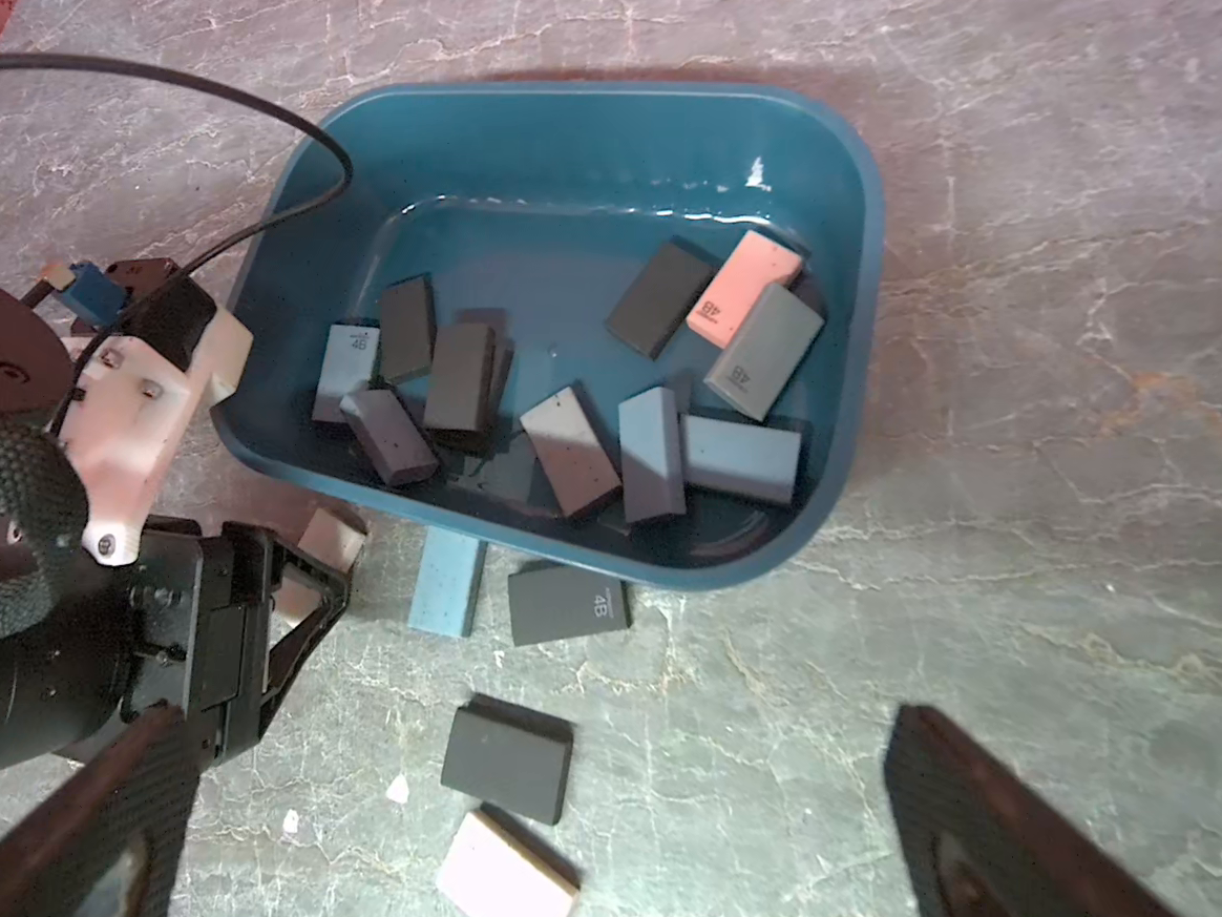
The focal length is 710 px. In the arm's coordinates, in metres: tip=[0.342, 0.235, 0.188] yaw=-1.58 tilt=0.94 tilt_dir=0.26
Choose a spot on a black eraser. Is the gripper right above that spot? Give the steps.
Black eraser: at (651, 310)
Going straight down, the gripper lands at: (716, 724)
Offset right in the picture ≈ -0.009 m
Offset up in the picture ≈ 0.144 m
Picture right, in the arm's axes = (cos(yaw), sin(yaw)) = (cos(-1.58), sin(-1.58)) = (-0.009, -1.000)
Picture up, in the arm's axes = (-sin(yaw), cos(yaw)) = (1.000, -0.009)
Move = offset right * picture right + offset up * picture up = -0.009 * (-0.009, -1.000) + 0.144 * (1.000, -0.009) = (0.144, 0.008) m
Goal = tip + move = (0.342, 0.235) + (0.144, 0.008) = (0.486, 0.243) m
Distance to move = sqrt(0.144^2 + 0.008^2) = 0.144 m
Lined up (within 0.02 m)? 0.144 >= 0.02, so no
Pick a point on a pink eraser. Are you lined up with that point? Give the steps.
Pink eraser: at (763, 263)
Going straight down, the gripper lands at: (716, 724)
Offset right in the picture ≈ 0.037 m
Offset up in the picture ≈ 0.155 m
Picture right, in the arm's axes = (cos(yaw), sin(yaw)) = (cos(-1.58), sin(-1.58)) = (-0.009, -1.000)
Picture up, in the arm's axes = (-sin(yaw), cos(yaw)) = (1.000, -0.009)
Move = offset right * picture right + offset up * picture up = 0.037 * (-0.009, -1.000) + 0.155 * (1.000, -0.009) = (0.155, -0.038) m
Goal = tip + move = (0.342, 0.235) + (0.155, -0.038) = (0.497, 0.197) m
Distance to move = sqrt(0.155^2 + (-0.038)^2) = 0.160 m
Lined up (within 0.02 m)? 0.160 >= 0.02, so no
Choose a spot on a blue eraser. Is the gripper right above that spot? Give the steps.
Blue eraser: at (448, 572)
Going straight down, the gripper lands at: (716, 724)
Offset right in the picture ≈ -0.098 m
Offset up in the picture ≈ 0.050 m
Picture right, in the arm's axes = (cos(yaw), sin(yaw)) = (cos(-1.58), sin(-1.58)) = (-0.009, -1.000)
Picture up, in the arm's axes = (-sin(yaw), cos(yaw)) = (1.000, -0.009)
Move = offset right * picture right + offset up * picture up = -0.098 * (-0.009, -1.000) + 0.050 * (1.000, -0.009) = (0.051, 0.098) m
Goal = tip + move = (0.342, 0.235) + (0.051, 0.098) = (0.393, 0.333) m
Distance to move = sqrt(0.051^2 + 0.098^2) = 0.110 m
Lined up (within 0.02 m)? 0.110 >= 0.02, so no
